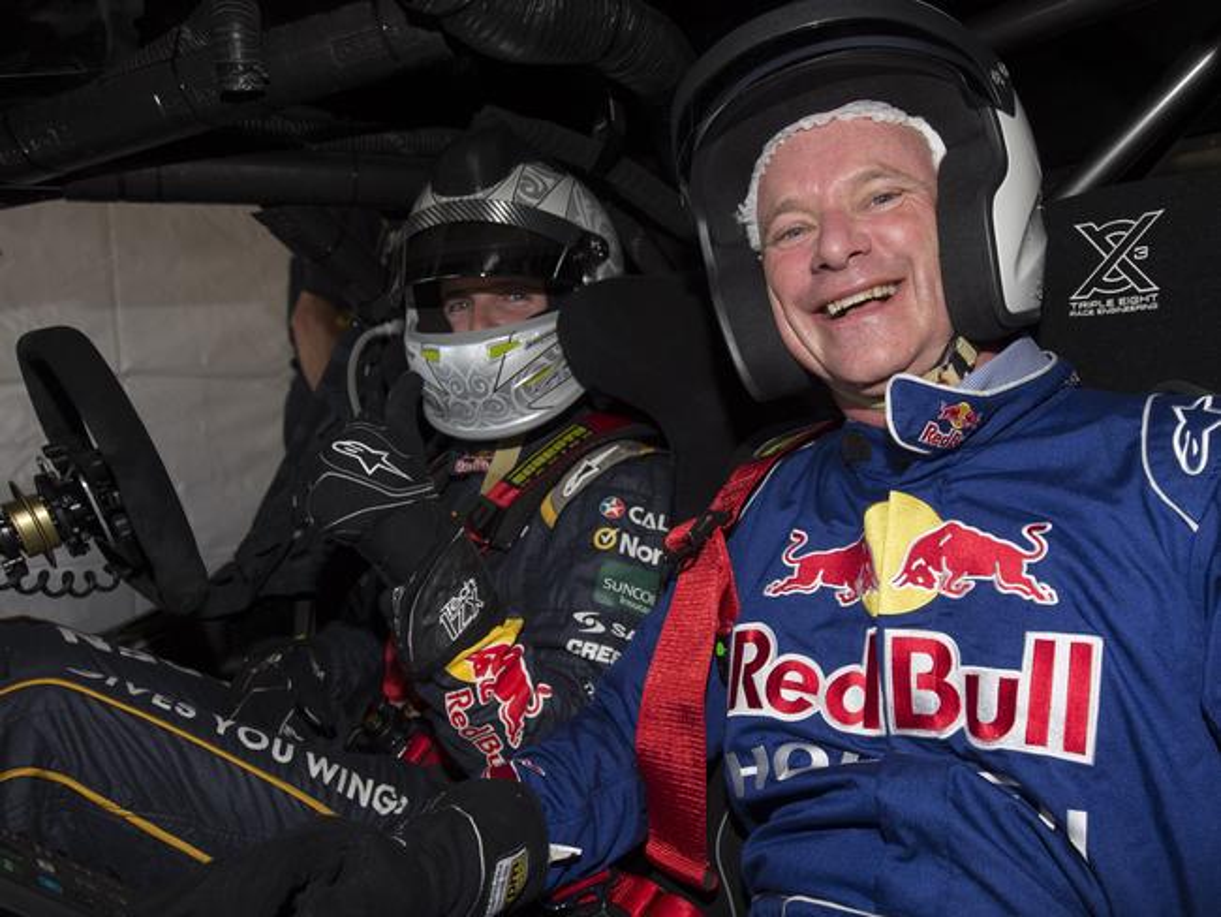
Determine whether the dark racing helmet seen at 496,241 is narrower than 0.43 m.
yes
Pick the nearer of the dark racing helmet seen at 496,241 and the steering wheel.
The closer one is the steering wheel.
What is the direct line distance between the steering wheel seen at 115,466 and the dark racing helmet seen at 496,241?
Just about 0.53 m.
